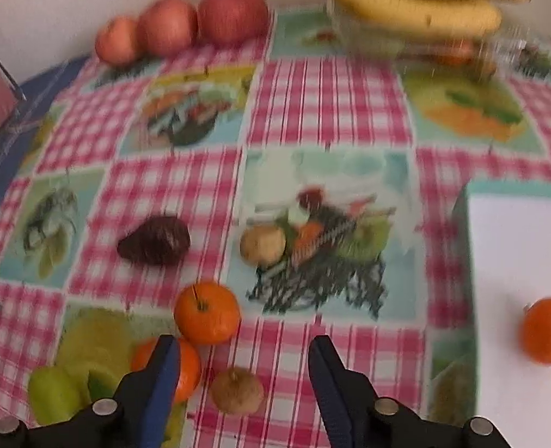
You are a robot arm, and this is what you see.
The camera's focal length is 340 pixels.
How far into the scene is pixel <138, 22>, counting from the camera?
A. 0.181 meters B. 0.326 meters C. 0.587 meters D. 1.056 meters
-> B.
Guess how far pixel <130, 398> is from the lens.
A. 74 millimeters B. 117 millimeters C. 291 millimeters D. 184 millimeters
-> A.
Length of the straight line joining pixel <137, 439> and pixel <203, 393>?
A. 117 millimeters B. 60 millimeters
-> A.
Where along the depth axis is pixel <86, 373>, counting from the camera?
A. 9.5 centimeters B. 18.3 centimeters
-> B.
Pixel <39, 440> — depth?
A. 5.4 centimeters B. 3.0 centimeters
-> A.
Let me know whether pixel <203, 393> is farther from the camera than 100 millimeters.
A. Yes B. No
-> A.
